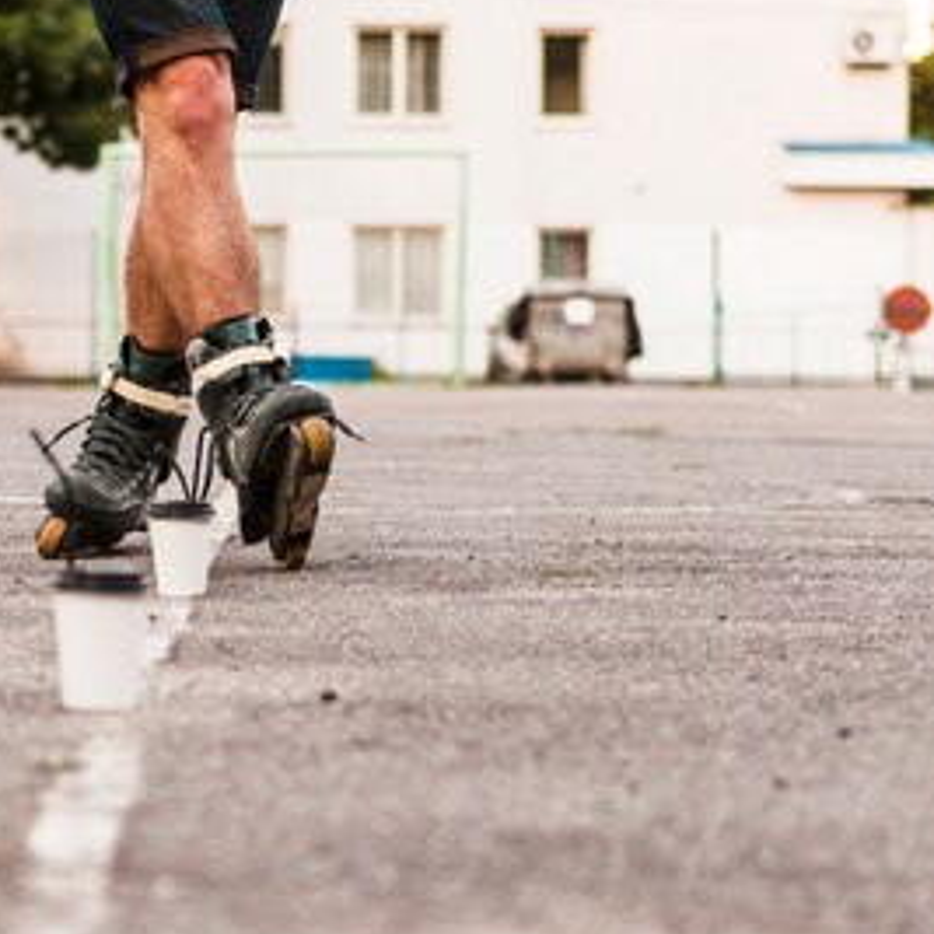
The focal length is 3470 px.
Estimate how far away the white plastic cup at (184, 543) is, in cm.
493.0
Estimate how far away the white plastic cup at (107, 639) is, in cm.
354.5
